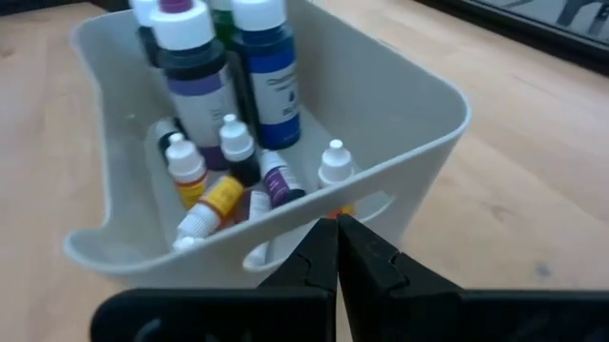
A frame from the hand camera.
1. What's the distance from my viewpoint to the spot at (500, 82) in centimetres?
Roughly 27.0 centimeters from the viewpoint.
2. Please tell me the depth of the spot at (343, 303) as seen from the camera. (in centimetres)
Close to 14.4 centimeters.
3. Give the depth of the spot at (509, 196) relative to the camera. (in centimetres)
Maybe 18.3 centimeters.
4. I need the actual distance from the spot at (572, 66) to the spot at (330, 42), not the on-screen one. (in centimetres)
It comes to 25.1 centimeters.
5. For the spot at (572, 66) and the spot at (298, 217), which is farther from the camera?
Farther: the spot at (572, 66)
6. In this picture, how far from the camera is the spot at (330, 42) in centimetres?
About 19.0 centimeters from the camera.
